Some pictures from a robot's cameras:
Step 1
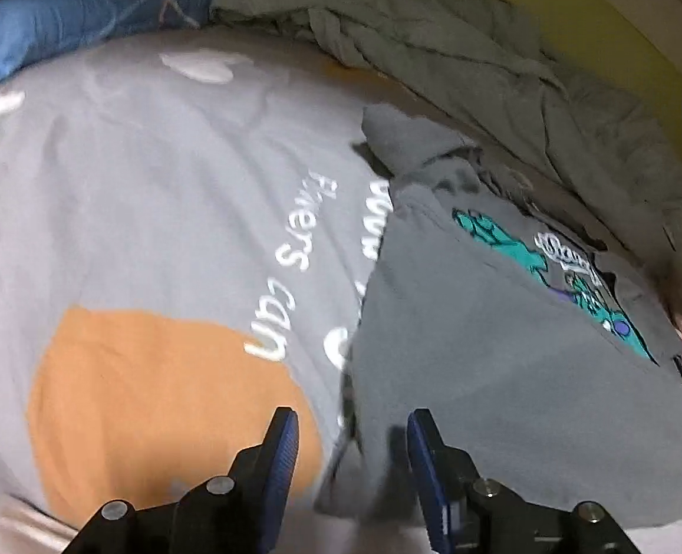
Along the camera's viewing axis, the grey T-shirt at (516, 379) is 17.8 centimeters out.
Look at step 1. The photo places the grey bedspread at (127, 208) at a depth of 16.9 centimeters.
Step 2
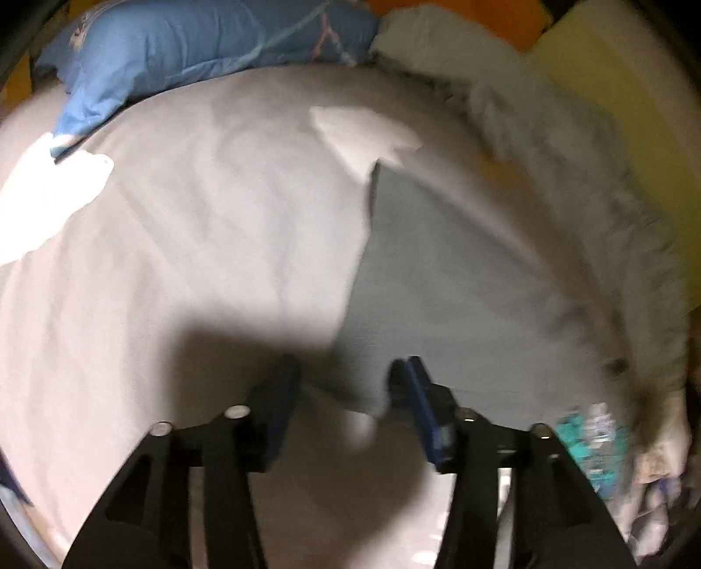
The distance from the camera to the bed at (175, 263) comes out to 10.8 centimeters.
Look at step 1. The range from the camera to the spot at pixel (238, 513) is 6.5 centimeters.
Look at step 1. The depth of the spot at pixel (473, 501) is 6.6 centimeters.
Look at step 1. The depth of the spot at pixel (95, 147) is 19.0 centimeters.
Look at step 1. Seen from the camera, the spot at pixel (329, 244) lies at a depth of 20.4 centimeters.
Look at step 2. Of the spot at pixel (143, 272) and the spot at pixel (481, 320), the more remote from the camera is the spot at pixel (481, 320).
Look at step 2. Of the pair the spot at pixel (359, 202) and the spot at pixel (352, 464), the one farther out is the spot at pixel (359, 202).
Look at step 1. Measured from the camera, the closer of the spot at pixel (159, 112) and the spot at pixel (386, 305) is the spot at pixel (386, 305).
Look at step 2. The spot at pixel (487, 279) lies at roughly 18.9 centimeters from the camera.
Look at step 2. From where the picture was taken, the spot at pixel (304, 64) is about 24.4 centimeters away.
